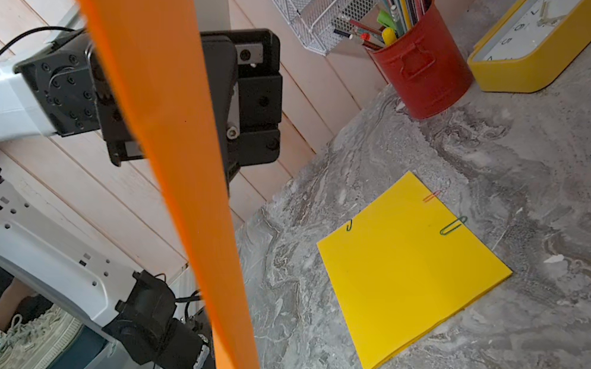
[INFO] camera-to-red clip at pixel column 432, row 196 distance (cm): 47
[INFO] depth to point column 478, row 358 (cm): 31
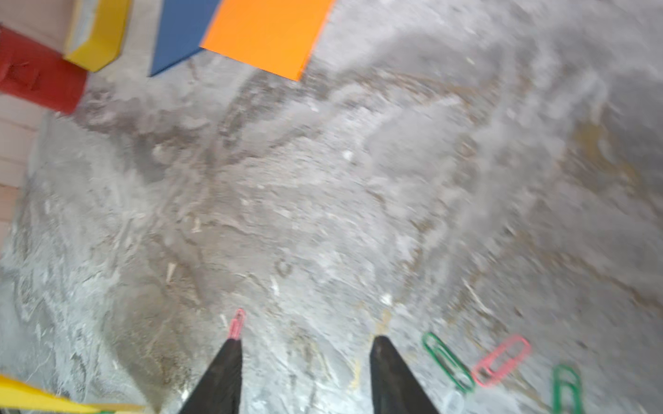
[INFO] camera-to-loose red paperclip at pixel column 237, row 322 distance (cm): 24
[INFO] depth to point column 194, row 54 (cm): 33
